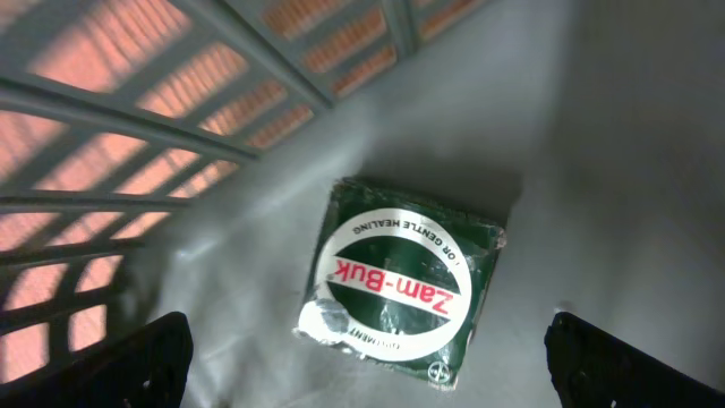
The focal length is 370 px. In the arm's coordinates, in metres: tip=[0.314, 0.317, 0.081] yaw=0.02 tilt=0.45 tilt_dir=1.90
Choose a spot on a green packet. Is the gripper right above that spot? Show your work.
Green packet: pixel (406, 254)
Going straight down, the gripper lands at: (378, 292)
Gap right in the image: about 0.009 m
Gap up in the image: about 0.015 m
Image right, in the arm's axes = (cos(yaw), sin(yaw)) = (cos(0.02), sin(0.02)) = (1.000, 0.020)
Image up, in the arm's axes = (-sin(yaw), cos(yaw)) = (-0.020, 1.000)
Move = gap right * image right + gap up * image up = 0.009 * (1.000, 0.020) + 0.015 * (-0.020, 1.000) = (0.009, 0.015) m
Goal = tip + move = (0.314, 0.317) + (0.009, 0.015) = (0.323, 0.332) m
Distance to move = sqrt(0.009^2 + 0.015^2) = 0.017 m
Lined up (within 0.02 m)? 0.017 < 0.02, so yes
